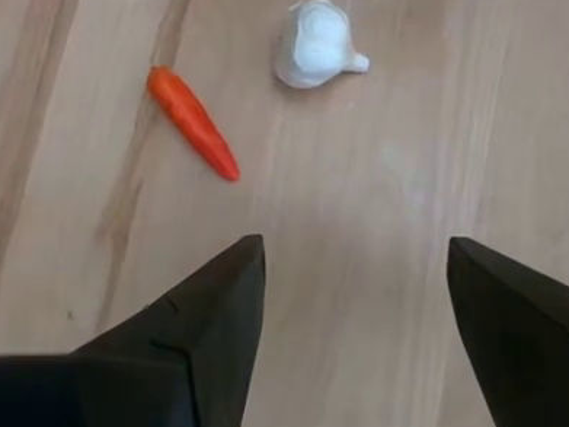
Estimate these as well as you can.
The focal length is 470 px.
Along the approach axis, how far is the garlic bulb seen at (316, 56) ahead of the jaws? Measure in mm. ~84 mm.
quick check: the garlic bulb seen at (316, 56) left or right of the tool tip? Left.
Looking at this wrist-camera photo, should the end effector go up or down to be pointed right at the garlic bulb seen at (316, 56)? Up.
